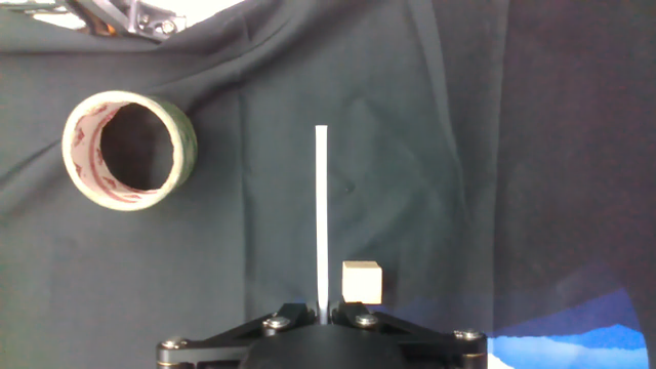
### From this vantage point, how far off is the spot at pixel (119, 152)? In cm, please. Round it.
~40 cm

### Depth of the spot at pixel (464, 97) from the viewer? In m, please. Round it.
~0.42 m

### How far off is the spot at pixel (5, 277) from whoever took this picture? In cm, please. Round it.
~39 cm

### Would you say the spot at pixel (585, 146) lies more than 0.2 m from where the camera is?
Yes

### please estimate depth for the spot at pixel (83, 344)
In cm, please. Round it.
~40 cm

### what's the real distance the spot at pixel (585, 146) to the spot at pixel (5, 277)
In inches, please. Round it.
~21 in

